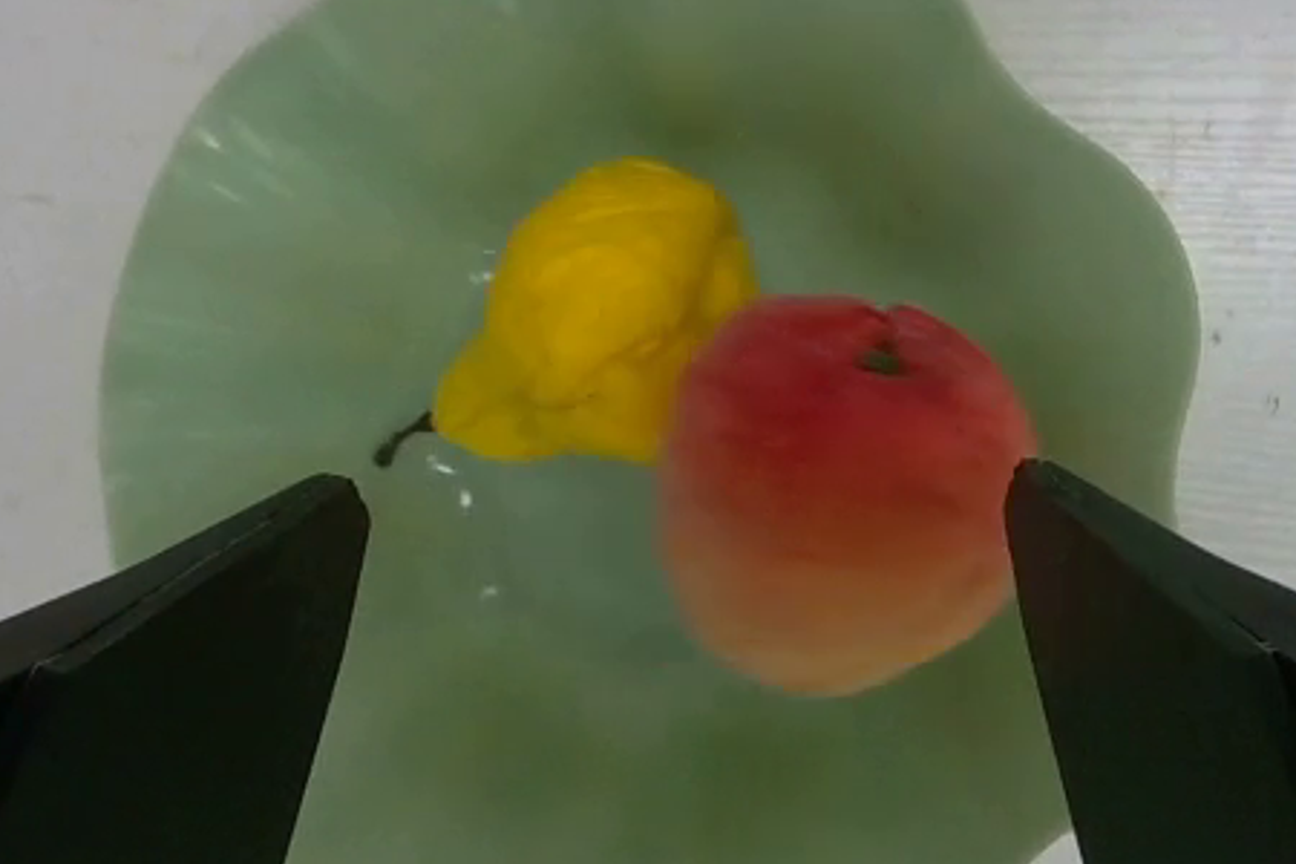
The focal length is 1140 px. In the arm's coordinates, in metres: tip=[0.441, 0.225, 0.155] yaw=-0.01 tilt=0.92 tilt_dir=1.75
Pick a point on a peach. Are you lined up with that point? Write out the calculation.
Peach: pixel (845, 442)
Where the gripper would land if it went straight down: (762, 466)
Gap right in the picture ≈ 0.014 m
Gap up in the picture ≈ 0.005 m
Picture right, in the arm's axes = (cos(yaw), sin(yaw)) = (cos(-0.01), sin(-0.01)) = (1.000, -0.010)
Picture up, in the arm's axes = (-sin(yaw), cos(yaw)) = (0.010, 1.000)
Move = gap right × picture right + gap up × picture up = 0.014 × (1.000, -0.010) + 0.005 × (0.010, 1.000) = (0.014, 0.005) m
Goal = tip + move = (0.441, 0.225) + (0.014, 0.005) = (0.455, 0.230) m
Distance to move = √(0.014² + 0.005²) = 0.015 m
Lined up (within 0.02 m)? 0.015 < 0.02, so yes
